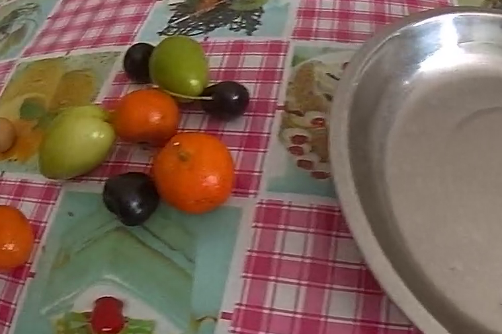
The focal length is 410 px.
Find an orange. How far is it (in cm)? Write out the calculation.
Location: (194, 164)
Endpoints: (153, 167), (233, 177)
Size in the image = sqrt((233 - 153)^2 + (177 - 167)^2) = 81 px
True size ≈ 3.9 cm
Distance from the camera = focal length * true size / size in the image = 410 * 3.9 / 81 = 19.7 cm
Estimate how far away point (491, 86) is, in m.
0.21
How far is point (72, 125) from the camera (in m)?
0.20
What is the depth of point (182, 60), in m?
0.22
